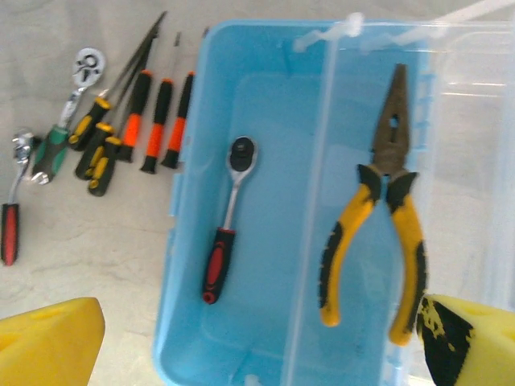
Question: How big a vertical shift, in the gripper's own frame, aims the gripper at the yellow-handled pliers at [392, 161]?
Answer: Up 0.8 centimeters

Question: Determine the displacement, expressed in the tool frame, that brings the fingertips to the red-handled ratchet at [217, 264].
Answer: Left 3.4 centimeters / down 10.4 centimeters / forward 15.3 centimeters

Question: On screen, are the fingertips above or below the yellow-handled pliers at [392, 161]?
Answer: Below

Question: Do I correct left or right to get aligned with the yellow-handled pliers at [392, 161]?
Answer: Right

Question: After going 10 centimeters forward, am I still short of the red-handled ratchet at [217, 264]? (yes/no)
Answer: Yes

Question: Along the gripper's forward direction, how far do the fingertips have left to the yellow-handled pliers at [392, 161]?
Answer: 10.8 centimeters

